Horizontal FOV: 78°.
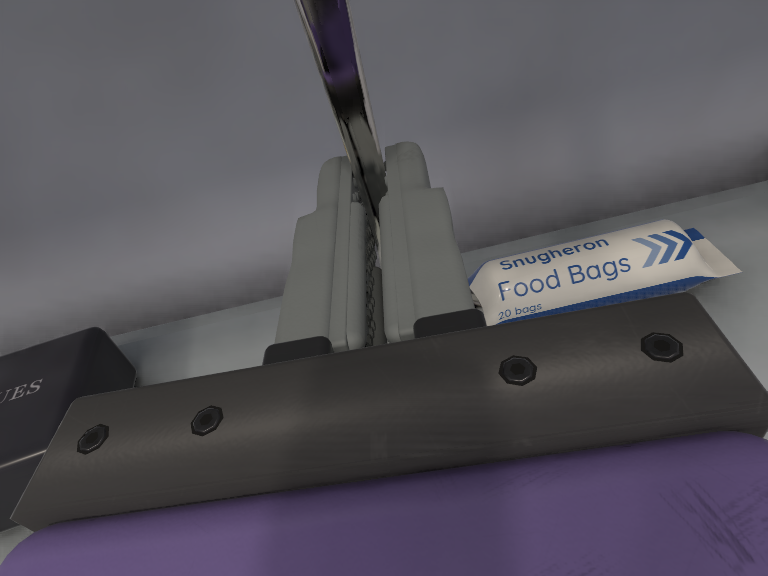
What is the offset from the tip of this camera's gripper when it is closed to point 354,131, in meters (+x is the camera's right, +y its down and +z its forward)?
(-0.006, -0.010, -0.027)

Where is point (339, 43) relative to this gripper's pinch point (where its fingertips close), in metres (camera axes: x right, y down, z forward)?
(-0.009, -0.026, -0.039)

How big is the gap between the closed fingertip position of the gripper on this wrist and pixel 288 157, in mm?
247

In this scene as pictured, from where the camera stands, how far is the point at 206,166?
37.1cm

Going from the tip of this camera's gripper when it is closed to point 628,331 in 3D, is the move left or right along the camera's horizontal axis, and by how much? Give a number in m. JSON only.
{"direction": "right", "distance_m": 0.033}

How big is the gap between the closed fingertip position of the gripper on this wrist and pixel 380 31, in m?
0.228

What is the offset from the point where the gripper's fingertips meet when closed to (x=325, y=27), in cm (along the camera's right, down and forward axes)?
(-1.2, -2.9, -4.1)

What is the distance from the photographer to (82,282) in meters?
0.424

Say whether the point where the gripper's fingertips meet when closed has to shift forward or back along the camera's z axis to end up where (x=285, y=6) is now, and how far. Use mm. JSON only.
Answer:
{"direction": "forward", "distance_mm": 160}

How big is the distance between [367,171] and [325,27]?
36 mm

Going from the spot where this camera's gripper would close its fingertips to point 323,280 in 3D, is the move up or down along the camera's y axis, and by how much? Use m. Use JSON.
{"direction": "down", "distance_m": 0.030}

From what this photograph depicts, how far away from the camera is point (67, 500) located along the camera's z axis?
0.062 m

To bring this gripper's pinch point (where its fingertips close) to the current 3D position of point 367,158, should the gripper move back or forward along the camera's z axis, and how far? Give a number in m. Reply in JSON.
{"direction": "back", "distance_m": 0.022}

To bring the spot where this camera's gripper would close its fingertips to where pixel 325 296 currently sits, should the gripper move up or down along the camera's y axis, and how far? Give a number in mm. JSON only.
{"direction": "down", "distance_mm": 33}

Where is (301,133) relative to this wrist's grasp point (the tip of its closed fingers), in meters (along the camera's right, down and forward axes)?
(-0.062, -0.087, 0.214)

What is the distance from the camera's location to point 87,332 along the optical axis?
34.2 cm

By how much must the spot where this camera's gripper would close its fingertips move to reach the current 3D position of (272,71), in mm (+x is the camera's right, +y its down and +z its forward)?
(-77, -121, 184)

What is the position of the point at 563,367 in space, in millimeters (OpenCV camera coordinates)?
(23, 10, 60)
